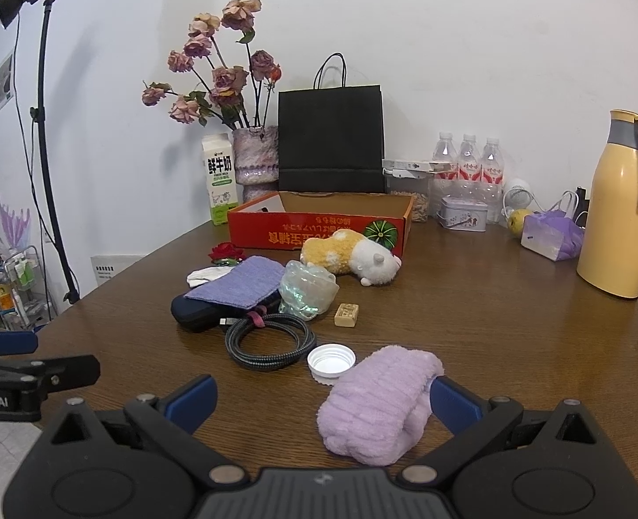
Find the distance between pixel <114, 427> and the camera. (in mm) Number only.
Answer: 69
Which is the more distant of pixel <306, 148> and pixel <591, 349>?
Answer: pixel <306, 148>
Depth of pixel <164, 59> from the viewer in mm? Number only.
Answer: 850
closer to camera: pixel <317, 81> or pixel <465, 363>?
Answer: pixel <465, 363>
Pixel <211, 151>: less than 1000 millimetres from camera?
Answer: Yes.
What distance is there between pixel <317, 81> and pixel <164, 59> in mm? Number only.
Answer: 539
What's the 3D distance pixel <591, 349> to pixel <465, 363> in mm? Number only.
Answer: 176
